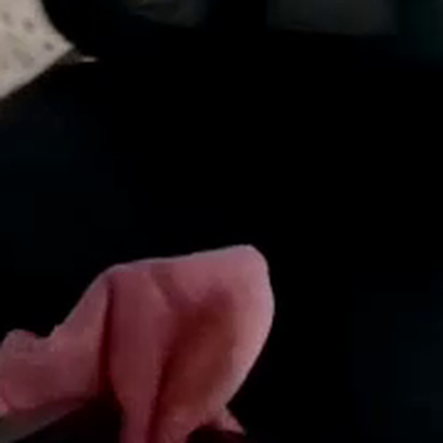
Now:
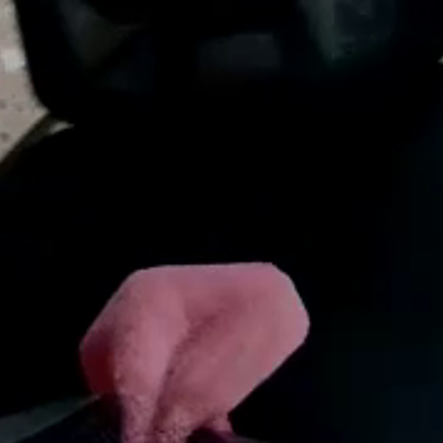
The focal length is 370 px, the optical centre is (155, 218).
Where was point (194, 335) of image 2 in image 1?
moved
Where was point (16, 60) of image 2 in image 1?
out of view
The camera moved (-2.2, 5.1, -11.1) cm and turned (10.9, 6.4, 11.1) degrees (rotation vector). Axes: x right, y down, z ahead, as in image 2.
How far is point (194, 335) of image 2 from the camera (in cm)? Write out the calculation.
In image 1: it moved, so can't triangulate
Estimated depth ≈ 10.9 cm
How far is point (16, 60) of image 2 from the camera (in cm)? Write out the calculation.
In image 1: out of view, so can't triangulate
Estimated depth ≈ 147.7 cm
